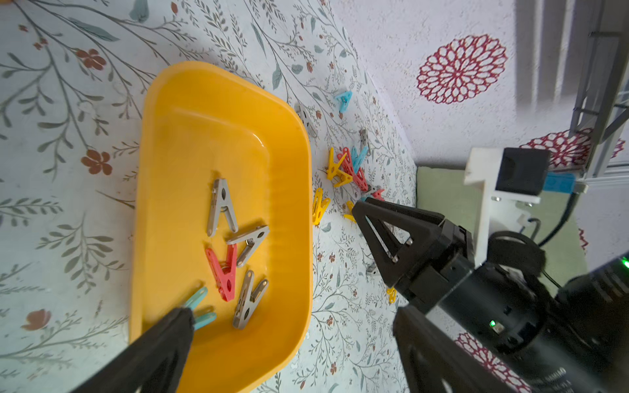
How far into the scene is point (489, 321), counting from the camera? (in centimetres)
Looks like 16.5 cm.

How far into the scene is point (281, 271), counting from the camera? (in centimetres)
Looks like 26.7 cm.

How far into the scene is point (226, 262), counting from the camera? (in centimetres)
Looks like 23.2 cm.

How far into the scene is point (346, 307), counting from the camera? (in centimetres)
Looks like 40.7 cm.

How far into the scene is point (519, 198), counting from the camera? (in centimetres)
Looks like 15.6 cm.

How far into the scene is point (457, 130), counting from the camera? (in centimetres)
Looks like 65.7 cm.

